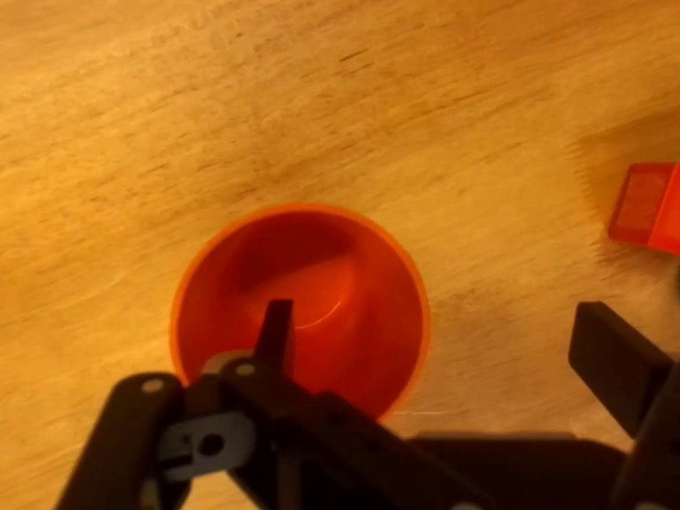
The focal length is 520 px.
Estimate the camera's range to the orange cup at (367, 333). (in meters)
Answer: Roughly 0.211 m
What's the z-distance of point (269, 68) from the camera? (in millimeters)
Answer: Roughly 223 mm
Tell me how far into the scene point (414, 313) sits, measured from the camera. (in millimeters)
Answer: Roughly 160 mm
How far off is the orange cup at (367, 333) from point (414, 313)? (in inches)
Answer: Roughly 2.1 in
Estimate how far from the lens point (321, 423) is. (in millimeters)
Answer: Roughly 90 mm
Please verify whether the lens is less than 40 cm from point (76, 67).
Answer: Yep
